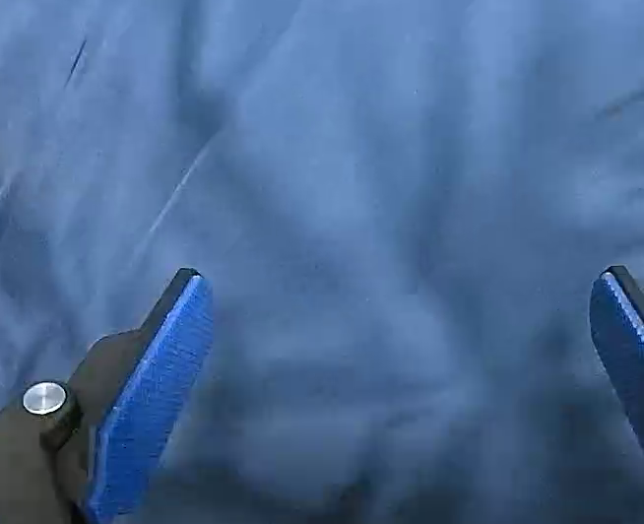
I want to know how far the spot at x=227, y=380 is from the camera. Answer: 16.4 centimetres.
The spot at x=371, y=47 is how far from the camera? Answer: 15.3 centimetres.
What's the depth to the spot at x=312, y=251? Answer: 15.8 centimetres.
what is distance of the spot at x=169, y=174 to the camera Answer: 16.4 centimetres.
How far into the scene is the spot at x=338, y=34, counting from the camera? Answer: 15.5 centimetres.
